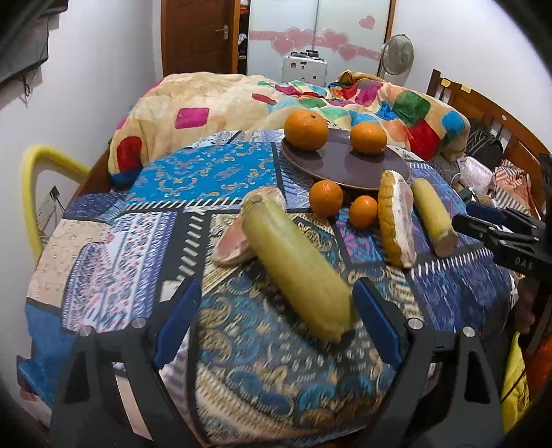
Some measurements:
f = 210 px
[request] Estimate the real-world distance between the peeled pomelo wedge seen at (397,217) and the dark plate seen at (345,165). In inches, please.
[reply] approx. 5.7 inches
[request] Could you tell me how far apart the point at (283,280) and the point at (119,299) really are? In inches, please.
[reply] approx. 5.4 inches
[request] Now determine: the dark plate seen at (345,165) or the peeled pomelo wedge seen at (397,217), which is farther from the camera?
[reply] the dark plate
